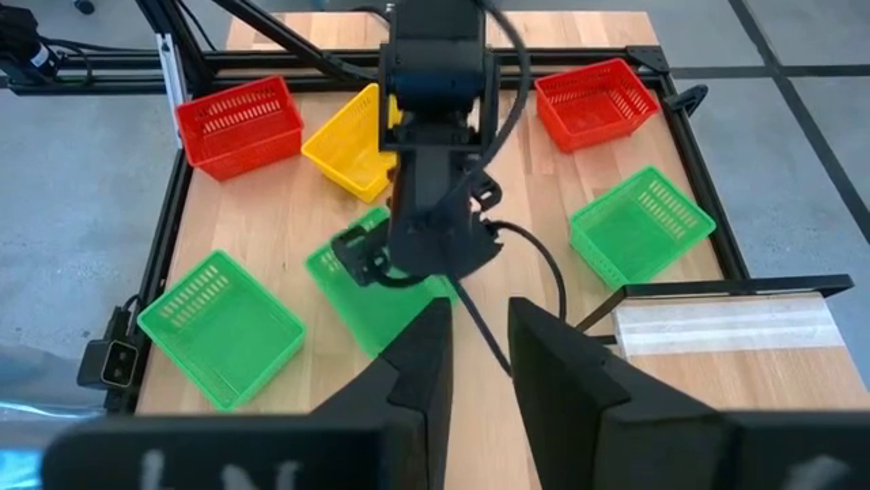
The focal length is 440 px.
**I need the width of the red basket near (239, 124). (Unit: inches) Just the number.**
6.3

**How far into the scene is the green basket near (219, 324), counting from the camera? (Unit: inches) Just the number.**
20.7

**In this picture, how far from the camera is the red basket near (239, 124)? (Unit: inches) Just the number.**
25.7

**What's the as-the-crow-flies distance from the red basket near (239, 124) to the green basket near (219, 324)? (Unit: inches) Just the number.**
12.0

